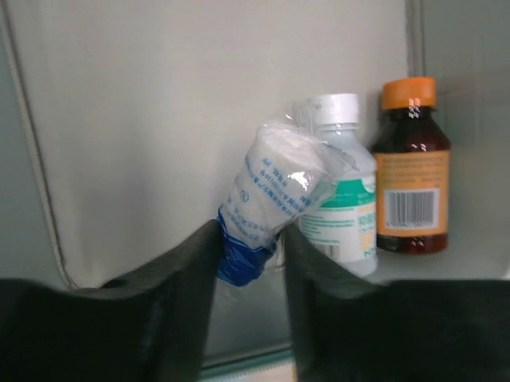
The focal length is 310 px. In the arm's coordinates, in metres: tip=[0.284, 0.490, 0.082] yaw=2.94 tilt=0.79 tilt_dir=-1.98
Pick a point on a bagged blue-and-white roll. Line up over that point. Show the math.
Bagged blue-and-white roll: pixel (291, 171)
Going straight down, the gripper lands at: (249, 228)
Gap right in the picture ≈ 0.009 m
Gap up in the picture ≈ 0.028 m
Picture right, in the arm's axes = (cos(yaw), sin(yaw)) = (cos(2.94), sin(2.94)) = (-0.980, 0.200)
Picture up, in the arm's axes = (-sin(yaw), cos(yaw)) = (-0.200, -0.980)
Move = gap right * picture right + gap up * picture up = 0.009 * (-0.980, 0.200) + 0.028 * (-0.200, -0.980) = (-0.014, -0.026) m
Target = tip + move = (0.284, 0.490) + (-0.014, -0.026) = (0.270, 0.464) m
Distance to move = sqrt((-0.014)^2 + (-0.026)^2) = 0.030 m
Lined up before moving (within 0.02 m)? 0.030 >= 0.02, so no
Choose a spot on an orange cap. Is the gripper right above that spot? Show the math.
Orange cap: pixel (402, 93)
Going straight down, the gripper lands at: (249, 228)
Gap right in the picture ≈ 0.089 m
Gap up in the picture ≈ 0.070 m
Picture right, in the arm's axes = (cos(yaw), sin(yaw)) = (cos(2.94), sin(2.94)) = (-0.980, 0.200)
Picture up, in the arm's axes = (-sin(yaw), cos(yaw)) = (-0.200, -0.980)
Move = gap right * picture right + gap up * picture up = 0.089 * (-0.980, 0.200) + 0.070 * (-0.200, -0.980) = (-0.101, -0.051) m
Target = tip + move = (0.284, 0.490) + (-0.101, -0.051) = (0.183, 0.439) m
Distance to move = sqrt((-0.101)^2 + (-0.051)^2) = 0.113 m
Lined up (within 0.02 m)? 0.113 >= 0.02, so no
